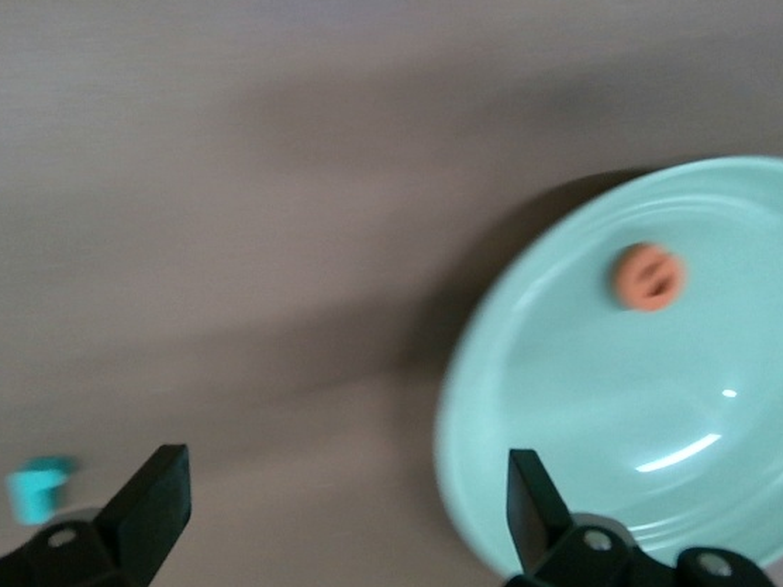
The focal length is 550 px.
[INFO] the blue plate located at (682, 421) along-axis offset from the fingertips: 0.073 meters
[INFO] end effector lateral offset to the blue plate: right: 0.141 meters
